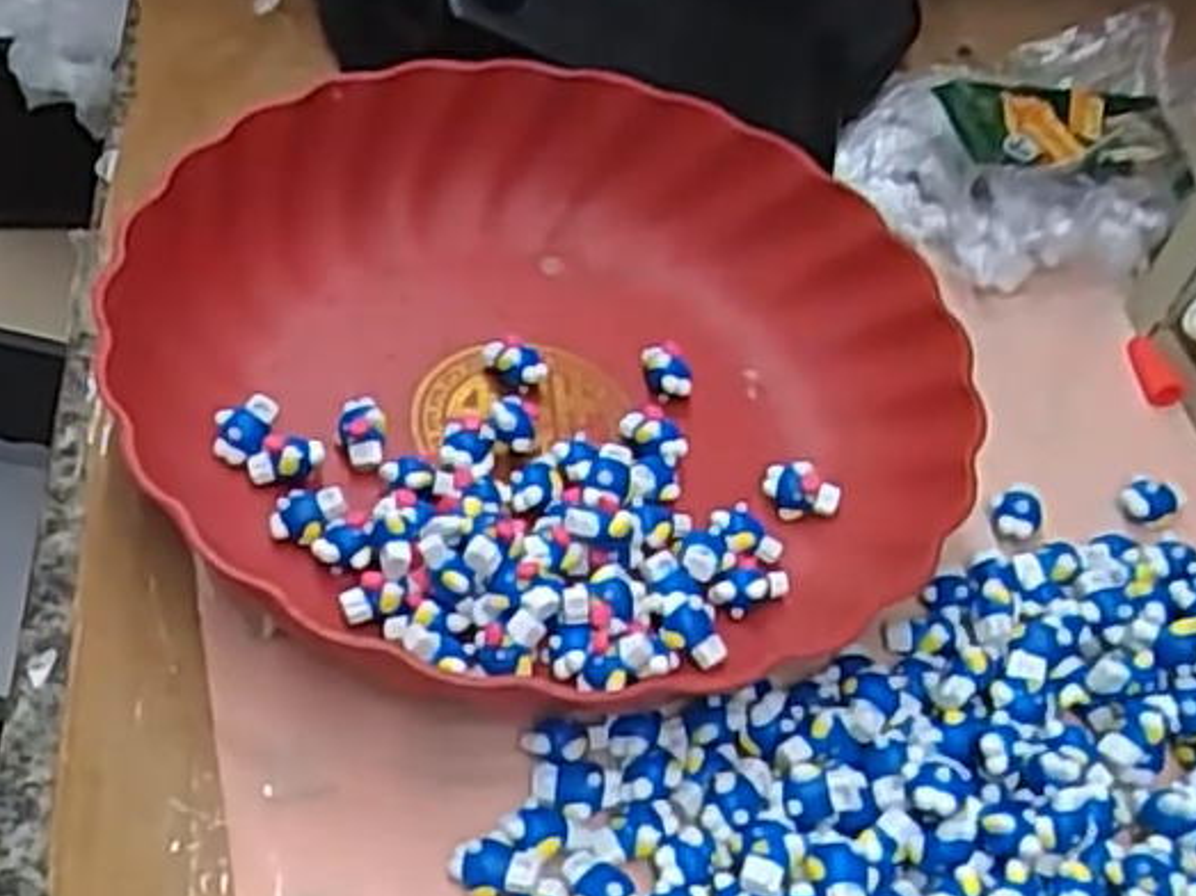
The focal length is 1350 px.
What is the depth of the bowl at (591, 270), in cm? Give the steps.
Endpoints: (100, 389), (979, 389)
True size ≈ 26.3 cm
Apparent size = 979 - 100 = 879 px
Distance = focal length * true size / apparent size = 1350 * 26.3 / 879 = 40.4 cm
